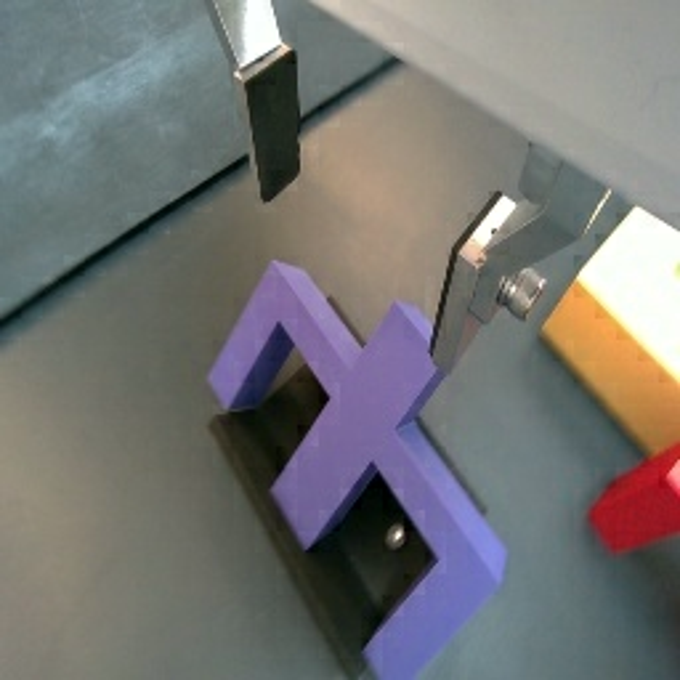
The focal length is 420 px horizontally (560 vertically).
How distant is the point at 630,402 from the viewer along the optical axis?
25.5 centimetres

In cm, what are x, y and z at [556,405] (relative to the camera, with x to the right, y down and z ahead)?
(15.0, 3.3, 27.6)

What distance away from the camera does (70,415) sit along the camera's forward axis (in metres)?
0.262

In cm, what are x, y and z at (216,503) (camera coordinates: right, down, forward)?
(-6.9, 7.3, 24.5)

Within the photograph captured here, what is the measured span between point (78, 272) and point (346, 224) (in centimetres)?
20.2

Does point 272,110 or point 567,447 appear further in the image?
point 567,447

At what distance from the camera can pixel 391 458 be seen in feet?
0.615

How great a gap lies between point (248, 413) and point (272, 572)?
0.227ft

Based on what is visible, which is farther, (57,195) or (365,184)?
(365,184)

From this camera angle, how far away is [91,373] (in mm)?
273

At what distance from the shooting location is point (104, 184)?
295 millimetres

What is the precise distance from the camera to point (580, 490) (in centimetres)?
25.5

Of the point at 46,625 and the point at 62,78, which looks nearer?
the point at 46,625

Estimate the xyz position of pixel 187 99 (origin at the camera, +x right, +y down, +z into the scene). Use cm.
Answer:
(-11.1, -13.7, 31.4)

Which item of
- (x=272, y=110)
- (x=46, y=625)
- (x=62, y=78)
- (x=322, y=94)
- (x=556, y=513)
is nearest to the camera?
(x=272, y=110)

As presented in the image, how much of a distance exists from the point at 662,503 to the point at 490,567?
0.327ft

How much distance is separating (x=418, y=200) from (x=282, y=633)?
255mm

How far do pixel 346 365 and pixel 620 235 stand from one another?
196 mm

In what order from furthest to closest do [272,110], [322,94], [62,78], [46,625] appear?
[322,94] > [62,78] > [46,625] > [272,110]

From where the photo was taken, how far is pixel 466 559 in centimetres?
17.1

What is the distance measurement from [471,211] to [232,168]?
19.8 cm

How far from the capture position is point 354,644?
192mm

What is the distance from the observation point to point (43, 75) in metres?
0.274
